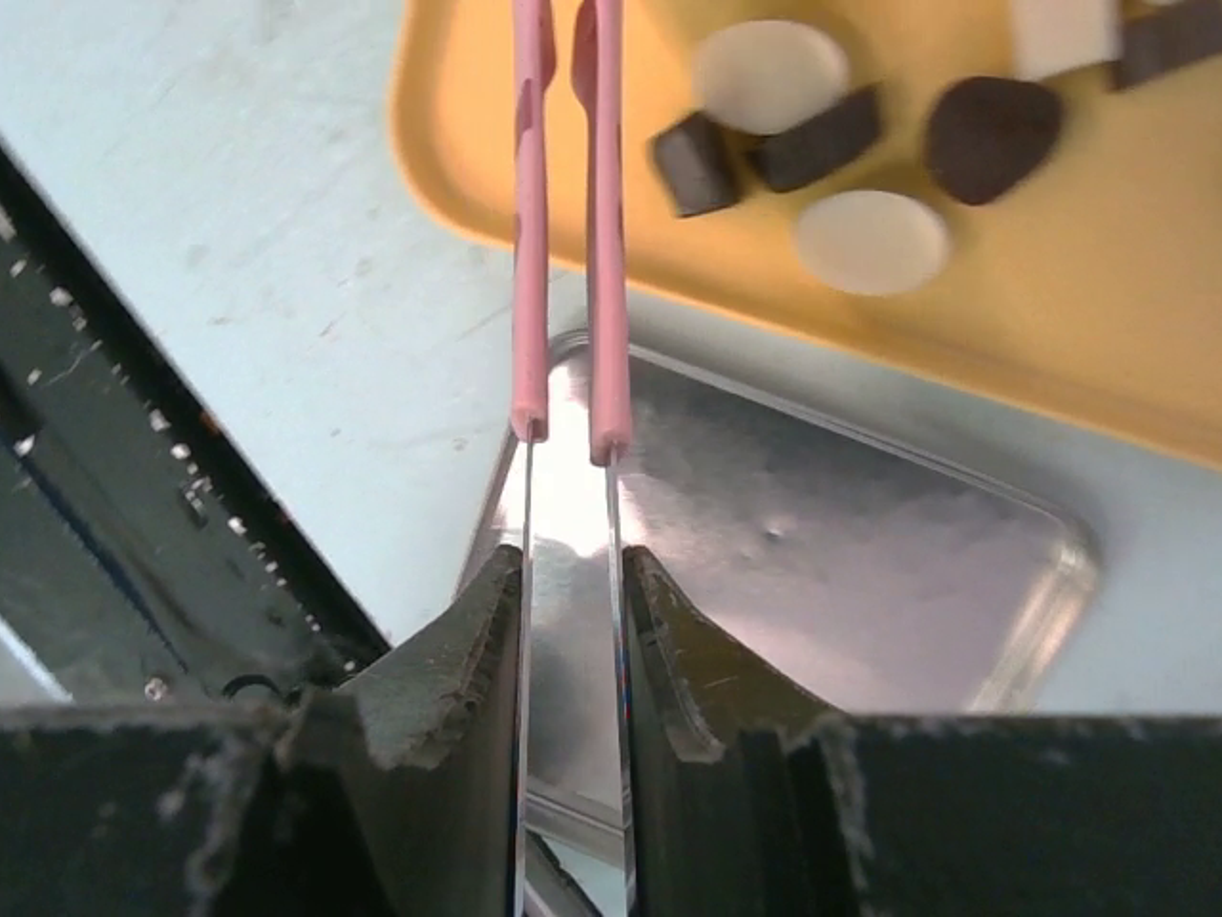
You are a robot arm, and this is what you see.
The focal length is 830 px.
From the image, the width of the chocolate at (993,132) is estimated at 3.0 centimetres.
The picture puts the chocolate at (993,132) at a depth of 20.6 centimetres.
By my estimate, the yellow tray at (1150,304) is 22.7 centimetres from the camera.
